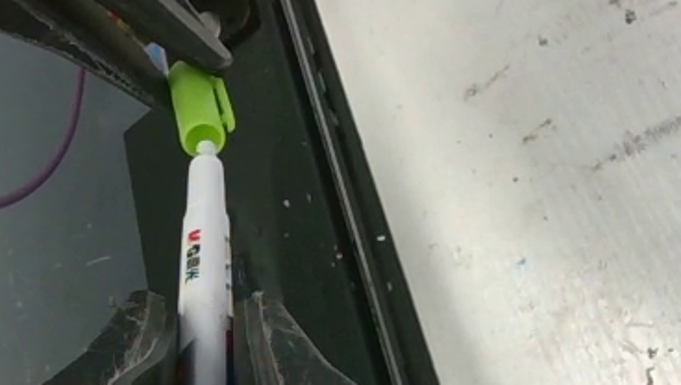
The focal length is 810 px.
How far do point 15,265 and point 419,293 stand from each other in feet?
1.125

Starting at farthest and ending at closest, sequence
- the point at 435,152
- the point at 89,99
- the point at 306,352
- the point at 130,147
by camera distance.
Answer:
the point at 89,99 → the point at 130,147 → the point at 435,152 → the point at 306,352

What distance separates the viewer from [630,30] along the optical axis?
33.0cm

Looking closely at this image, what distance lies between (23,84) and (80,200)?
144 millimetres

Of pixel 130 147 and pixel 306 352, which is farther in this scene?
pixel 130 147

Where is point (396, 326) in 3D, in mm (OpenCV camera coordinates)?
(24, 60, 363)

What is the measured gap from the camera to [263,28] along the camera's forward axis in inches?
17.88

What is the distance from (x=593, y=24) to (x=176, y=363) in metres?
0.266

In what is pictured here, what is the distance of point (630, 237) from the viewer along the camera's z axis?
31.1 centimetres

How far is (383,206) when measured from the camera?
38.0 cm

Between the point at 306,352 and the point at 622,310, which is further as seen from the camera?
the point at 622,310

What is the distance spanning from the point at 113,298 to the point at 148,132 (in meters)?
0.106

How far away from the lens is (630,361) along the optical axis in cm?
30.0

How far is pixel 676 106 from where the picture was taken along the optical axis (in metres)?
0.313

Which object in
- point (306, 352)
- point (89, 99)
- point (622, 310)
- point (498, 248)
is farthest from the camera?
point (89, 99)

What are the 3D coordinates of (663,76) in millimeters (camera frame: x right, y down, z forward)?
(118, -43, 318)

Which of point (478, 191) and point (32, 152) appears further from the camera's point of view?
point (32, 152)

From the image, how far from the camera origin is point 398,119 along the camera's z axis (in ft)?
1.269

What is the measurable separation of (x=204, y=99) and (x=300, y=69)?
0.747ft

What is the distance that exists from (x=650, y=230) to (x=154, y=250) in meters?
0.272

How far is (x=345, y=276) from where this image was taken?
384mm

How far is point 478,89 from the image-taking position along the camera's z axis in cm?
36.5

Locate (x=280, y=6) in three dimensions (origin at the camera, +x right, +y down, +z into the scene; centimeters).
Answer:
(-3.5, -10.4, 45.4)
